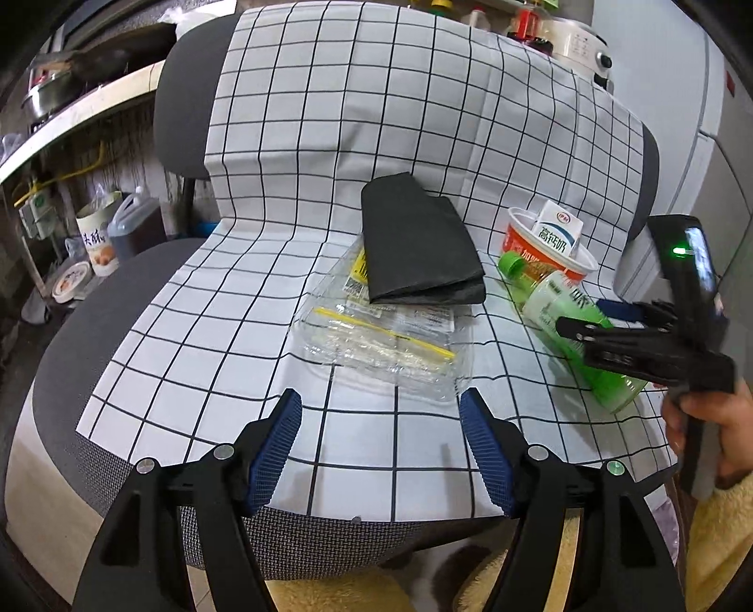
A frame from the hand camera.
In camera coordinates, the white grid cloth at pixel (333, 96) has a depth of 10.2 inches.
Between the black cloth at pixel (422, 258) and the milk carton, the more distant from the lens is the milk carton.
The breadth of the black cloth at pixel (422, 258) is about 3.9 inches.
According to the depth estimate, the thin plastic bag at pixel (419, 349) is 8.7 inches from the camera.
